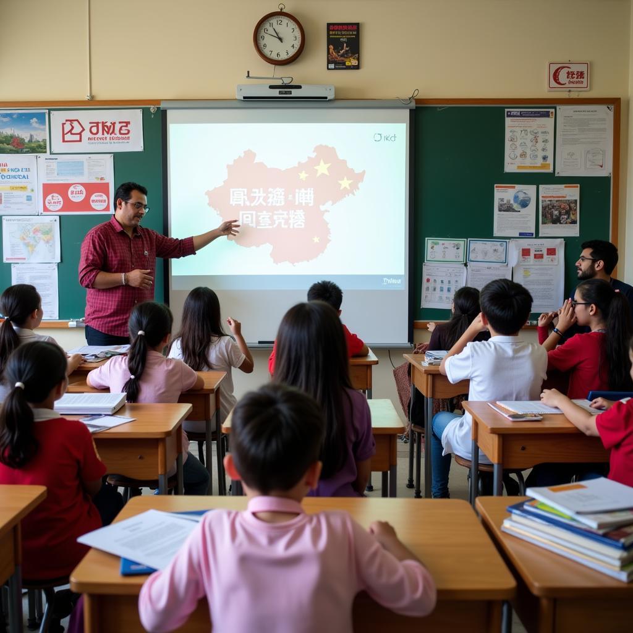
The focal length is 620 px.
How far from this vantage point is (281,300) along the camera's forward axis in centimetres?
455

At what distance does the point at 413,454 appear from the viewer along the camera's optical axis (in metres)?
3.61

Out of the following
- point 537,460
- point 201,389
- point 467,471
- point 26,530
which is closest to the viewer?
point 26,530

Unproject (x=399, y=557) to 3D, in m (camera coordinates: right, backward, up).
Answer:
(0.15, -1.13, -0.44)

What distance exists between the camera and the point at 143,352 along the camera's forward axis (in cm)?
252

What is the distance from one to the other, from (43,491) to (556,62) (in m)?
4.37

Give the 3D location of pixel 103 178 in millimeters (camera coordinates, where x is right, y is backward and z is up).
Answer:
(-1540, -4469, 999)

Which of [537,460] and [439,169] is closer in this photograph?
[537,460]

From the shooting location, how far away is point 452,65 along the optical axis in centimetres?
442

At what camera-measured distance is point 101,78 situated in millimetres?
4430

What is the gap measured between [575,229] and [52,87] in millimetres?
3918

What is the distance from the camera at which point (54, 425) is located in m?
1.74

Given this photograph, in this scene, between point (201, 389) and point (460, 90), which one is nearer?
point (201, 389)

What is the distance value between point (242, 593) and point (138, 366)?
168 cm

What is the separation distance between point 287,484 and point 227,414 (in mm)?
2217

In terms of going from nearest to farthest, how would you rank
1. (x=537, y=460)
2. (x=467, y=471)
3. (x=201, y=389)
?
(x=537, y=460) → (x=201, y=389) → (x=467, y=471)

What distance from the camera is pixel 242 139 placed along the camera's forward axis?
14.6 ft

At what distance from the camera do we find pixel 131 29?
441cm

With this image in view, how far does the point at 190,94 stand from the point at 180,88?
0.26 feet

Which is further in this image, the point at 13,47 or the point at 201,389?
the point at 13,47

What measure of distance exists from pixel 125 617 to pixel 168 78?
13.2 feet

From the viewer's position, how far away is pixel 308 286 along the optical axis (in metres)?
4.55

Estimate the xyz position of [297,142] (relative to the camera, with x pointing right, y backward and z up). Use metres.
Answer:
(-0.14, -4.45, 1.25)
